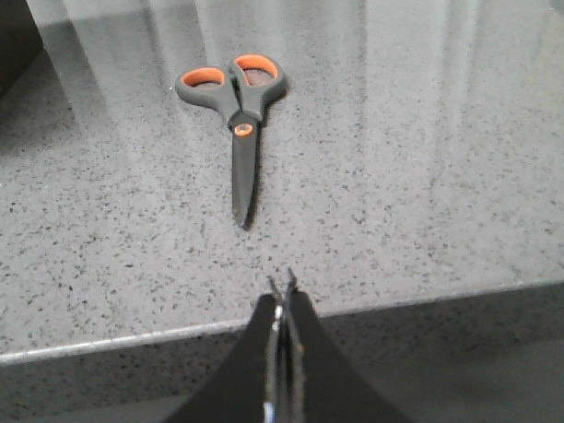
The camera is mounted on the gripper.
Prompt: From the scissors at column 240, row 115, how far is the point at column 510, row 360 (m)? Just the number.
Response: 0.194

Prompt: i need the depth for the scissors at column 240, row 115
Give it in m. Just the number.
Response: 0.281

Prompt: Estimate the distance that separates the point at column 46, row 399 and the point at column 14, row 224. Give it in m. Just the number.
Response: 0.093

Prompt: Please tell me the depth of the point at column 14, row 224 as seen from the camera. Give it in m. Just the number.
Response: 0.227

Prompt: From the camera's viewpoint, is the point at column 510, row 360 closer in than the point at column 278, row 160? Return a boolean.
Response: true

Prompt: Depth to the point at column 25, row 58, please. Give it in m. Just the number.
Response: 0.411

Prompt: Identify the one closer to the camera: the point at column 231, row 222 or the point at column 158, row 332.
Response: point at column 158, row 332

